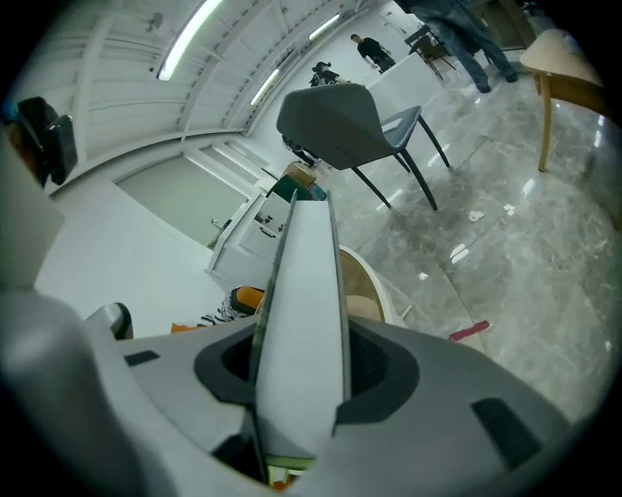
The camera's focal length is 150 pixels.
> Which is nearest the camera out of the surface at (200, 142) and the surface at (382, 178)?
The surface at (382, 178)
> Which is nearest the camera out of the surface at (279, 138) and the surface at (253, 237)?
The surface at (253, 237)
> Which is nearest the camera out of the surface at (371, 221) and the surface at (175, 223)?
The surface at (371, 221)
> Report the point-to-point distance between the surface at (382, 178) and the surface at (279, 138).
4.49 metres
